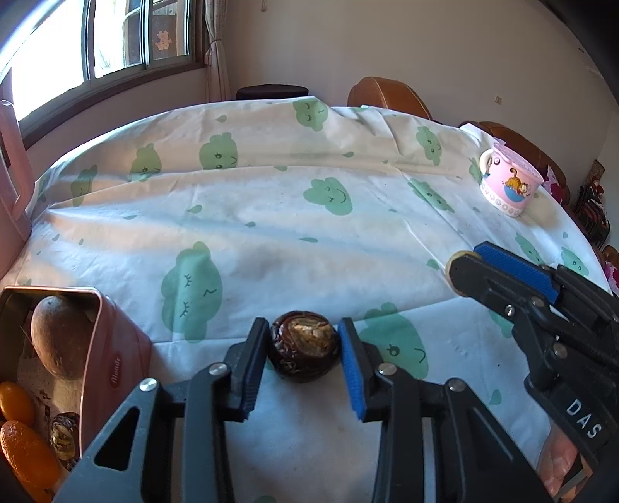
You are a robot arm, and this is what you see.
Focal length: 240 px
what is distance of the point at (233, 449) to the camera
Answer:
8.3 centimetres.
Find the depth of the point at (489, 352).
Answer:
11.9 centimetres.
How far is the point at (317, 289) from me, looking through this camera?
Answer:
14.6 centimetres.
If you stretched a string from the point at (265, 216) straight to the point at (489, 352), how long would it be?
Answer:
20.3 centimetres.
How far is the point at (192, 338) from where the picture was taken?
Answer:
11.8 centimetres.
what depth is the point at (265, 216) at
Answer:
19.0 centimetres.
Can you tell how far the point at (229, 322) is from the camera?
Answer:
12.7 centimetres.
